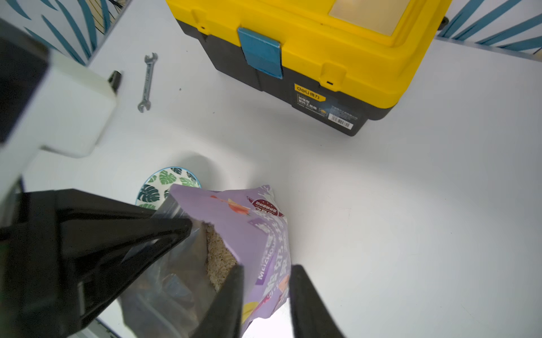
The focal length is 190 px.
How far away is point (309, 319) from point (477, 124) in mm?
452

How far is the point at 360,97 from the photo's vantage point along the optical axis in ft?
0.74

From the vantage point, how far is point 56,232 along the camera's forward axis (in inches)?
3.56

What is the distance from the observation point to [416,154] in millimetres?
328

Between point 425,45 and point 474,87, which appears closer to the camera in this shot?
point 425,45

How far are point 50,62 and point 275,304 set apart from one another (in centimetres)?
23.5

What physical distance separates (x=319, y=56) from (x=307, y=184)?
19.5 centimetres

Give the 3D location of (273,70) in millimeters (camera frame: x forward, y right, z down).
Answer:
(278, 10, -131)

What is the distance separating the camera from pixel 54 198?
0.338 ft

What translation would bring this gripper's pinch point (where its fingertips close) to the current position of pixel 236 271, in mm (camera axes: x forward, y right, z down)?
(-8, -14, -6)

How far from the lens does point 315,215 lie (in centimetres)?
32.9

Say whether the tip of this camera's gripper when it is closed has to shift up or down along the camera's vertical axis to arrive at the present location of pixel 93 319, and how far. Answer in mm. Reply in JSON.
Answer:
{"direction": "down", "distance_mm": 36}

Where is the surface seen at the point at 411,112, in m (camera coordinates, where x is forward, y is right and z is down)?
(0.347, 0.265, -0.092)

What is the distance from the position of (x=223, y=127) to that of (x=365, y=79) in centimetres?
27.4

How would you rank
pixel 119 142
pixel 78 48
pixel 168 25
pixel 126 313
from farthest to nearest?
pixel 78 48 → pixel 168 25 → pixel 119 142 → pixel 126 313

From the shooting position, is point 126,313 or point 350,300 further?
point 350,300

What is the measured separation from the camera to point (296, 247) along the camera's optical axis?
32.1cm

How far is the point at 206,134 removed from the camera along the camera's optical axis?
1.309 ft

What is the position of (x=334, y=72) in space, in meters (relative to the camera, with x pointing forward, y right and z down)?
(0.222, 0.079, -0.103)

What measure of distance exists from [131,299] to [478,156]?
0.49 m

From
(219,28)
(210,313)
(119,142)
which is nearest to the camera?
(210,313)

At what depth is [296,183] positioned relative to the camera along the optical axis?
34.7cm

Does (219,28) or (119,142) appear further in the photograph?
(119,142)

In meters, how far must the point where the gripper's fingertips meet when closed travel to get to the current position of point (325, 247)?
0.25

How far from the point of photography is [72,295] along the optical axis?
0.10 meters

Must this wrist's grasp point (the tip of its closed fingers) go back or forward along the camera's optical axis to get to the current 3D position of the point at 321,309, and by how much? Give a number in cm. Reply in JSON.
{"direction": "back", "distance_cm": 2.9}

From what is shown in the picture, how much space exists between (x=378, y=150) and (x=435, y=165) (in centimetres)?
9.1
